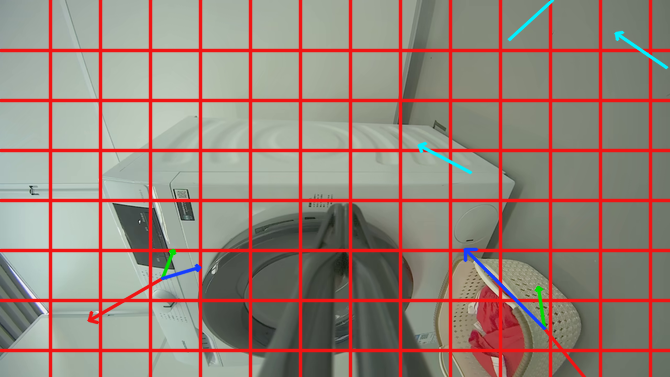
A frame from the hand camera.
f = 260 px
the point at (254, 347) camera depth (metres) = 0.590
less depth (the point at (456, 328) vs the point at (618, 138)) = point at (618, 138)
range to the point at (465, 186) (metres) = 0.468
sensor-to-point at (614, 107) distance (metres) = 0.339
